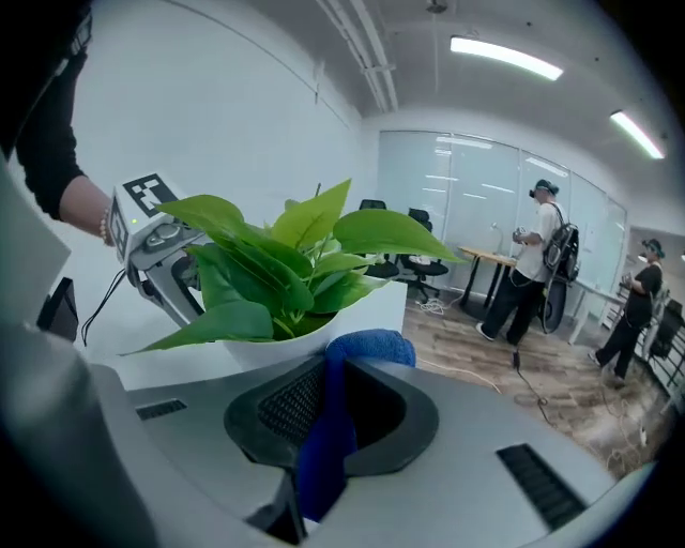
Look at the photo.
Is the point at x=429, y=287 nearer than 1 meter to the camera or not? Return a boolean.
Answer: False
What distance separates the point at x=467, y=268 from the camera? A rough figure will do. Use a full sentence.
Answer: The depth of the point at x=467, y=268 is 2.1 meters.
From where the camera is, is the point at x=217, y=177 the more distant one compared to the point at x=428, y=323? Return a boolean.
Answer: False
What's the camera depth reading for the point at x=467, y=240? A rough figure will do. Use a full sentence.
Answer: The image puts the point at x=467, y=240 at a depth of 2.0 meters.
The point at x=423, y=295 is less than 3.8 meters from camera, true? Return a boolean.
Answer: True
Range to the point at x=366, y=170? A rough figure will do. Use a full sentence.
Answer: The point at x=366, y=170 sits 2.2 meters from the camera.
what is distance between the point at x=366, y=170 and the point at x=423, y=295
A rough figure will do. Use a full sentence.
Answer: A straight line from the point at x=366, y=170 to the point at x=423, y=295 would be 2.0 meters long.
